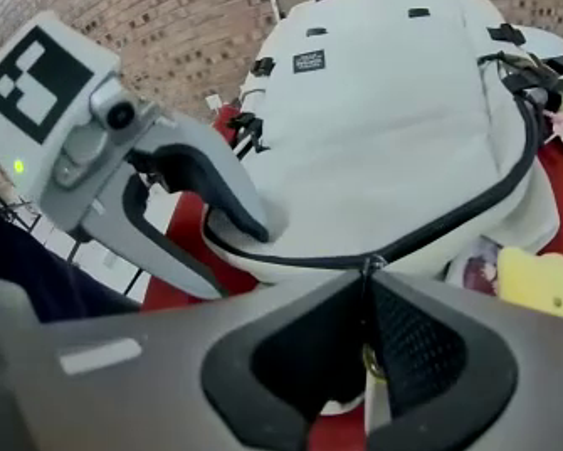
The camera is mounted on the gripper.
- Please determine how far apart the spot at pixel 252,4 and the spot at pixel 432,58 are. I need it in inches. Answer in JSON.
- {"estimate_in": 49.2}
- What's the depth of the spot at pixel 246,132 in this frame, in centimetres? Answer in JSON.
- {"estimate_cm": 31.9}
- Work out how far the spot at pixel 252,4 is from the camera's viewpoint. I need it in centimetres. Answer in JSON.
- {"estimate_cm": 99.5}
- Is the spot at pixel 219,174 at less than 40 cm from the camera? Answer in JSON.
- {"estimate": true}
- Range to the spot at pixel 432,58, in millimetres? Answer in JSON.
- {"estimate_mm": 195}
